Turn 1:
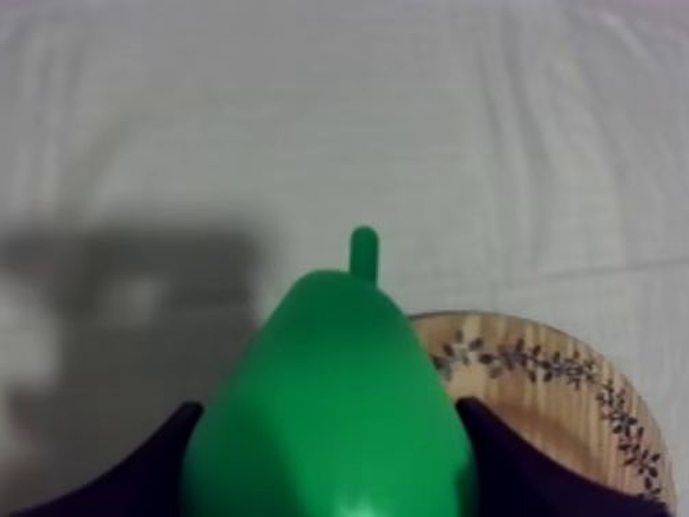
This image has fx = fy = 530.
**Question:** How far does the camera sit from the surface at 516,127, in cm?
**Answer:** Around 35.8 cm.

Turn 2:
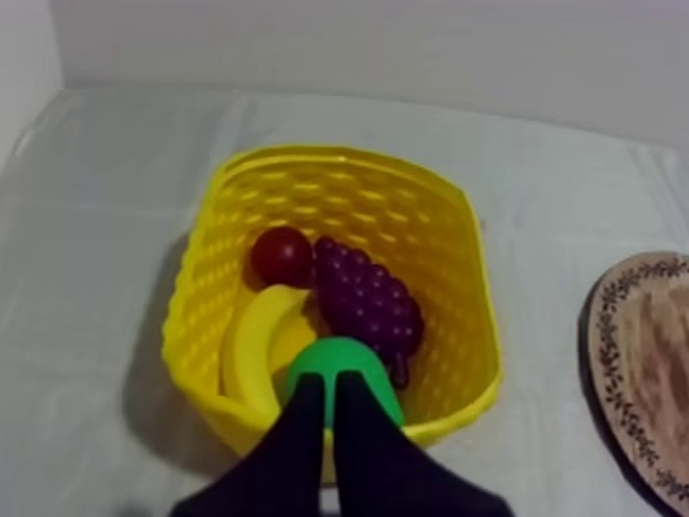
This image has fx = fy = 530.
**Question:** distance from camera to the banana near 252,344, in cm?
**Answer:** 36.5 cm.

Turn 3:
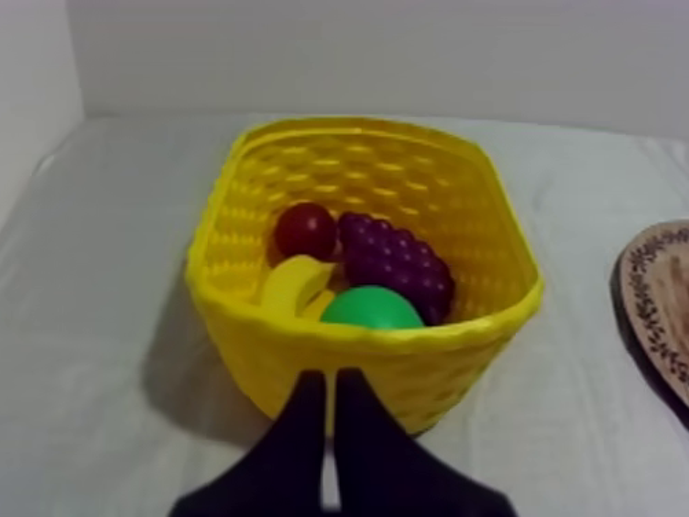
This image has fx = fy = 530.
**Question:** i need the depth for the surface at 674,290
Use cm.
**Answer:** Looks like 42.1 cm.

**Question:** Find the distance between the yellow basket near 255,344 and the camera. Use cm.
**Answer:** The camera is 24.9 cm from the yellow basket near 255,344.

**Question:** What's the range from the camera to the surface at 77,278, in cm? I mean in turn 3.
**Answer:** It's roughly 42.5 cm from the lens.

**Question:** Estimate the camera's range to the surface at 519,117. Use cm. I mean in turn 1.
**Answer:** It's about 36.0 cm away.

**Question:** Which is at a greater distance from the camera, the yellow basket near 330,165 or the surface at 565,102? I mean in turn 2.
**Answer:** Probably the surface at 565,102.

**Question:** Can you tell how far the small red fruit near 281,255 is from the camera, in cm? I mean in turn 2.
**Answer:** Close to 41.6 cm.

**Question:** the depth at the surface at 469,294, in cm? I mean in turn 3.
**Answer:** 35.9 cm.

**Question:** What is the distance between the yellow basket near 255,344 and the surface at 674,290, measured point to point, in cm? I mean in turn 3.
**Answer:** Roughly 38.7 cm in a straight line.

